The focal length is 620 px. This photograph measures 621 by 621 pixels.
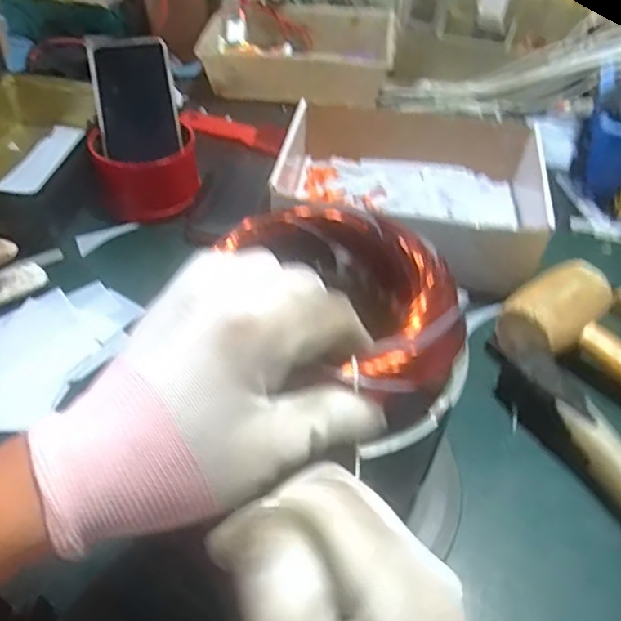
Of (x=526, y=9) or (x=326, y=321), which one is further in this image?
(x=526, y=9)

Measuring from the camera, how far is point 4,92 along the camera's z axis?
0.695 metres

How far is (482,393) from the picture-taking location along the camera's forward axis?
0.486 metres

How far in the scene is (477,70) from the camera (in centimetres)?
81.9

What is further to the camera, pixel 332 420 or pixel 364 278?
pixel 364 278

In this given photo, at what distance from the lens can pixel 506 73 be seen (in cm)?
80.6

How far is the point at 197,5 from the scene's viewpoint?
0.874 metres

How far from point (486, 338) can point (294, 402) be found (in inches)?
12.81

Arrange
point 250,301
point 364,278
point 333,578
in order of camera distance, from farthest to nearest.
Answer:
point 364,278 → point 250,301 → point 333,578

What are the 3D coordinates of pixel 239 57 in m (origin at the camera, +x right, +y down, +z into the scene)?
(-0.092, -0.328, 0.802)

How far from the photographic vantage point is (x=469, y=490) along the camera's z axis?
43.6 cm

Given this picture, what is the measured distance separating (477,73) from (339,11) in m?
0.229

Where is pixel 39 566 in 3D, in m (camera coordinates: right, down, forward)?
(-0.157, 0.149, 0.353)

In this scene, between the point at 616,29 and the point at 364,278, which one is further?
the point at 616,29

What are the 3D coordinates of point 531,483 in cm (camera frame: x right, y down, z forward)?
(15.6, 12.2, 43.9)

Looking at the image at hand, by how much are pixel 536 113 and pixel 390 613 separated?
0.770m

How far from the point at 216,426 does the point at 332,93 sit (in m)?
0.681

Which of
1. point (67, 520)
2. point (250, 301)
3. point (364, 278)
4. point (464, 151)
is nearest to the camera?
point (67, 520)

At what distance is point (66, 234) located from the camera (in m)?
0.593

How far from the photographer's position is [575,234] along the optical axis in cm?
65.1

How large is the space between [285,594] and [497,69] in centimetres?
78.5

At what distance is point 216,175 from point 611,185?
0.418 metres

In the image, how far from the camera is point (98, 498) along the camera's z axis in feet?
0.716
